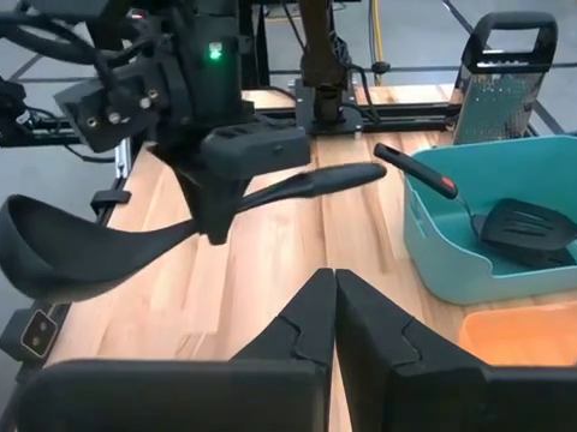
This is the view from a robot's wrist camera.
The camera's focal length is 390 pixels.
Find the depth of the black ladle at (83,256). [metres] The camera is 0.260 metres from the black ladle at (83,256).
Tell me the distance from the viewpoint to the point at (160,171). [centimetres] Looks like 70.2 centimetres.
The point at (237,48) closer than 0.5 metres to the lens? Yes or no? Yes
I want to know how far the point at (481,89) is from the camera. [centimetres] The camera is 56.0 centimetres from the point at (481,89).
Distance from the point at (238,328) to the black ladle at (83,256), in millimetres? Estimated: 252 millimetres.
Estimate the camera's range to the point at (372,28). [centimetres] About 130.1 centimetres.
